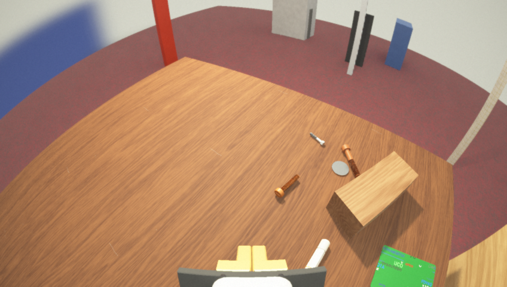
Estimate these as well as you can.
What's the planar correction from the current tool axis to the block at (370, 194)? right 12.9 cm, then up 3.2 cm
in gripper frame, up/down to the card at (402, 270)? down 5.3 cm
Robot: what's my move to the coin at (340, 168) in my own frame, on all axes? right 12.0 cm, then up 5.2 cm, then forward 11.3 cm
Where's the bolt at (350, 160) relative to the claw, left or right? right
How far forward of the tool tip is the card at (402, 270), along the tool axis? 0.6 cm
What distance along the pointing axis separates the jaws from the bolt at (317, 139)? 15.0 cm
Determine whether the bolt at (286, 186) is within 7 cm of the end-effector fingertips. no
Which way should I jog the tool to line it up with the bolt at (317, 139), left or right? right
